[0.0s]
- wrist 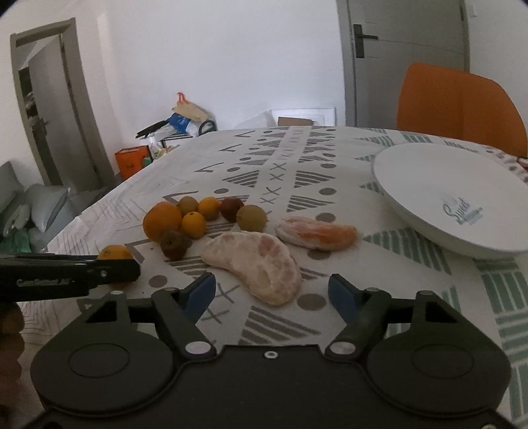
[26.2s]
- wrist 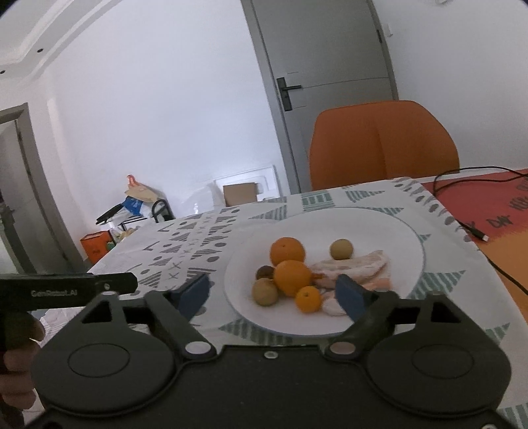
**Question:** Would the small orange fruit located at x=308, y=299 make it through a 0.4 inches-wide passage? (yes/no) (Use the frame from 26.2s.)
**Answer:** no

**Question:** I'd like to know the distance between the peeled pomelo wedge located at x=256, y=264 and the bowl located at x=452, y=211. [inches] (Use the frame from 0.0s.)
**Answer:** approx 8.0 inches

